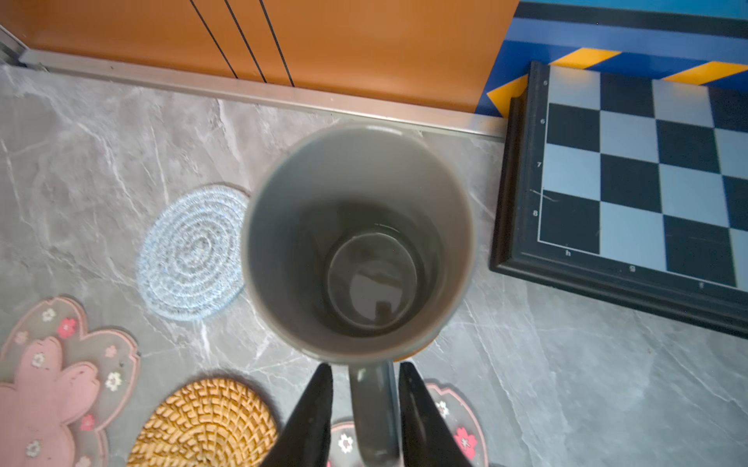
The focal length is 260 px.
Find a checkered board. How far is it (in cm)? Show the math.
Position in the image: (627, 211)
Edge pixels: (618, 302), (648, 79)
Apparent size = sqrt((648 - 618)^2 + (302 - 79)^2) = 225 px
True size: about 15.8 cm
Depth = focal length * true size / apparent size = 260 * 15.8 / 225 = 18.3 cm
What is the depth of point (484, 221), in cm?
21.3
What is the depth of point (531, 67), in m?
0.211
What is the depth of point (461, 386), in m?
0.178
